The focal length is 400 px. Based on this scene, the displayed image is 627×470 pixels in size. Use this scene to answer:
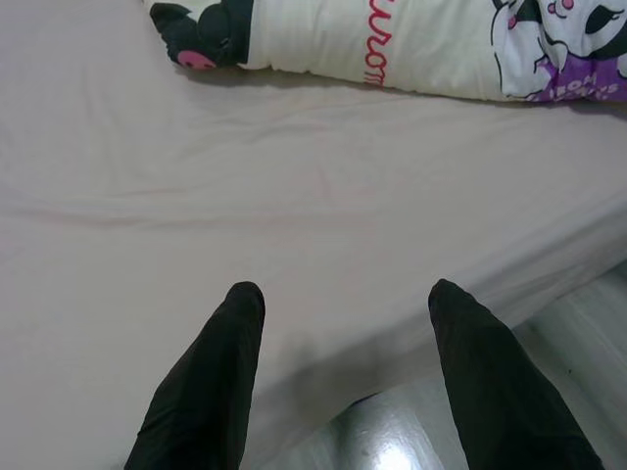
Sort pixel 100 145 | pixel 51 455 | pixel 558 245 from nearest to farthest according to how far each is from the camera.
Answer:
pixel 51 455 → pixel 558 245 → pixel 100 145

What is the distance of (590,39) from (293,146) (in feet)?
0.877

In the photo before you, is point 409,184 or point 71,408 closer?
point 71,408

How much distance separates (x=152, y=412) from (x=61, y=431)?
0.990 ft

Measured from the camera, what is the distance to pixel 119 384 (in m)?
0.304

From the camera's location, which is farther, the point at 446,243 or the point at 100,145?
the point at 100,145

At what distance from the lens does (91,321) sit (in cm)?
32.9

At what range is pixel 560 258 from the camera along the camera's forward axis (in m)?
0.359

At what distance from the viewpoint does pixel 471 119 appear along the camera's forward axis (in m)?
0.390

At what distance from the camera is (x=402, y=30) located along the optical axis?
1.194 ft

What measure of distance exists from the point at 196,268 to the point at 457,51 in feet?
1.001

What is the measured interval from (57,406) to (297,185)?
0.851 feet

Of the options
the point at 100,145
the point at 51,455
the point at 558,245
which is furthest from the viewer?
the point at 100,145

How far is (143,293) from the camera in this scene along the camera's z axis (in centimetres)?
33.7

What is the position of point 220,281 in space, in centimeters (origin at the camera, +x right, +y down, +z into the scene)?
(-8.1, 4.0, 33.6)

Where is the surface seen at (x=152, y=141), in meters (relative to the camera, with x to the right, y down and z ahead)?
(-0.169, -0.095, 0.411)

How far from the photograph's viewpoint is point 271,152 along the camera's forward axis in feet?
1.288

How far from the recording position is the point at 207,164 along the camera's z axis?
391 millimetres

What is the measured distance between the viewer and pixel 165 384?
7.0 centimetres

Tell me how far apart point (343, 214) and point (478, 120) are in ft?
0.543

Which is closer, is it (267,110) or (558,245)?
(558,245)

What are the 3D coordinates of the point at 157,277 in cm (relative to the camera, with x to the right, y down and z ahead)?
(-13.7, 3.7, 34.2)

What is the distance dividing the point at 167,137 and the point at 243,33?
0.128 meters
